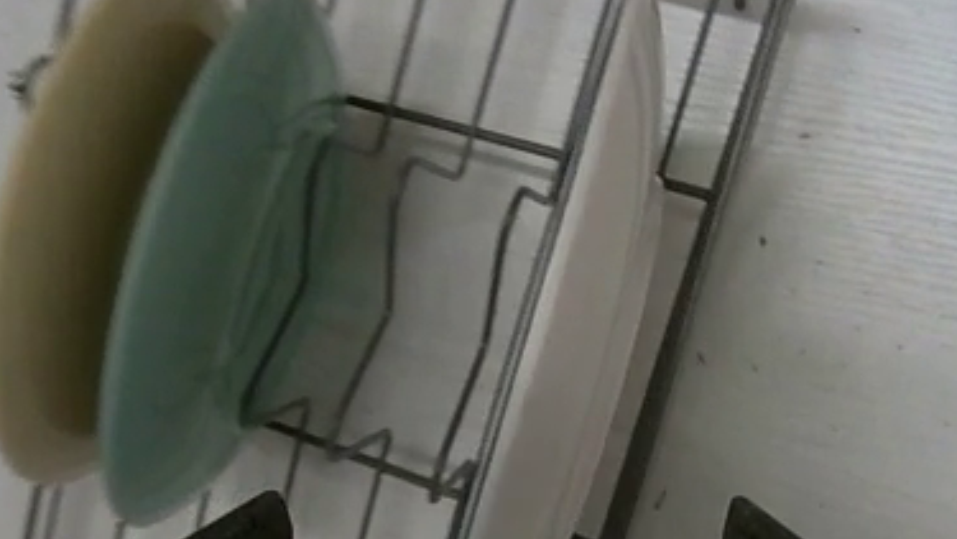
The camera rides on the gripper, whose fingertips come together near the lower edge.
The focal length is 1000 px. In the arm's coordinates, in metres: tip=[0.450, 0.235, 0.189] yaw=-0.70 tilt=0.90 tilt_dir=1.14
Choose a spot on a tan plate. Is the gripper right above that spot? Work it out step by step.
Tan plate: at (121, 75)
Going straight down, the gripper lands at: (563, 499)
Gap right in the image: about -0.118 m
Gap up in the image: about 0.092 m
Image right, in the arm's axes = (cos(yaw), sin(yaw)) = (cos(-0.70), sin(-0.70)) = (0.765, -0.644)
Image up, in the arm's axes = (-sin(yaw), cos(yaw)) = (0.644, 0.765)
Move = gap right * image right + gap up * image up = -0.118 * (0.765, -0.644) + 0.092 * (0.644, 0.765) = (-0.031, 0.146) m
Target = tip + move = (0.450, 0.235) + (-0.031, 0.146) = (0.419, 0.381) m
Distance to move = sqrt((-0.031)^2 + 0.146^2) = 0.149 m
Lined up (within 0.02 m)? 0.149 >= 0.02, so no
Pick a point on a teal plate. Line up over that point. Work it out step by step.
Teal plate: at (223, 261)
Going straight down, the gripper lands at: (563, 499)
Gap right in the image: about -0.090 m
Gap up in the image: about 0.047 m
Image right, in the arm's axes = (cos(yaw), sin(yaw)) = (cos(-0.70), sin(-0.70)) = (0.765, -0.644)
Image up, in the arm's axes = (-sin(yaw), cos(yaw)) = (0.644, 0.765)
Move = gap right * image right + gap up * image up = -0.090 * (0.765, -0.644) + 0.047 * (0.644, 0.765) = (-0.039, 0.094) m
Target = tip + move = (0.450, 0.235) + (-0.039, 0.094) = (0.411, 0.329) m
Distance to move = sqrt((-0.039)^2 + 0.094^2) = 0.102 m
Lined up before the move (within 0.02 m)? 0.102 >= 0.02, so no
